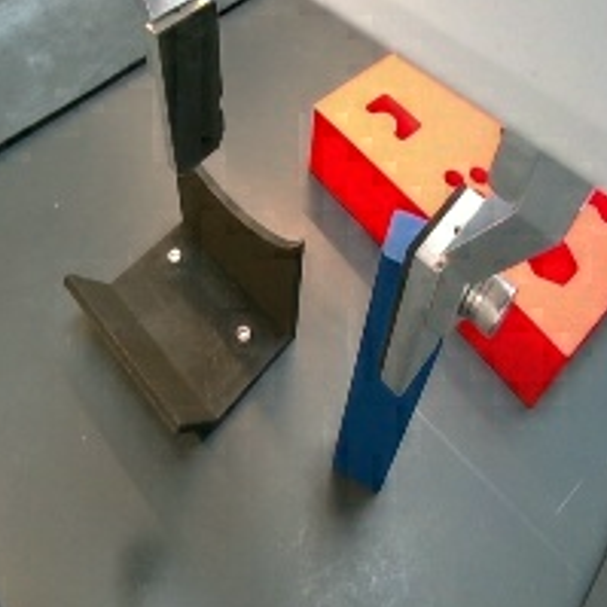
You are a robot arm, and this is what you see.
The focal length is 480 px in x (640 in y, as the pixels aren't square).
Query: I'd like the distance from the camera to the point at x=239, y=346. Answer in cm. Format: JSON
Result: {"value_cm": 32.9}
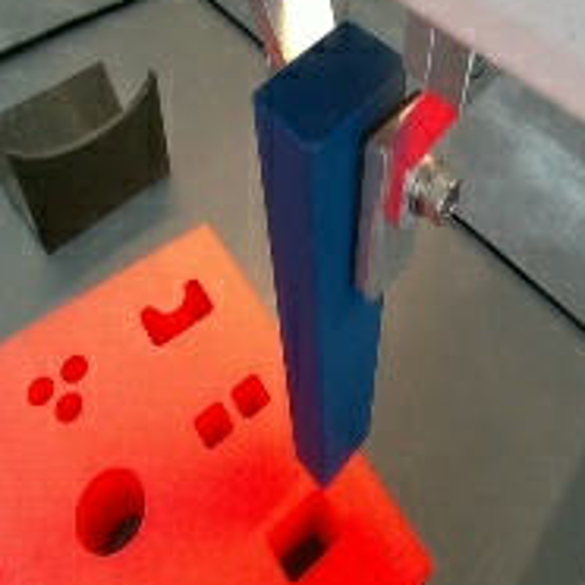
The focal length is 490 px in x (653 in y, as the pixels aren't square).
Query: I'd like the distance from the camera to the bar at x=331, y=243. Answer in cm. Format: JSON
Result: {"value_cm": 13.1}
